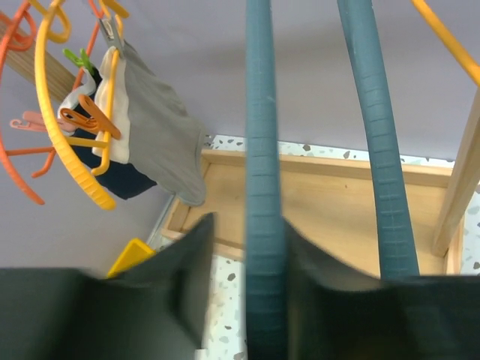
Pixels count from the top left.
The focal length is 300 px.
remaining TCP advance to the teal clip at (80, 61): 32.9 cm
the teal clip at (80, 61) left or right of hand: left
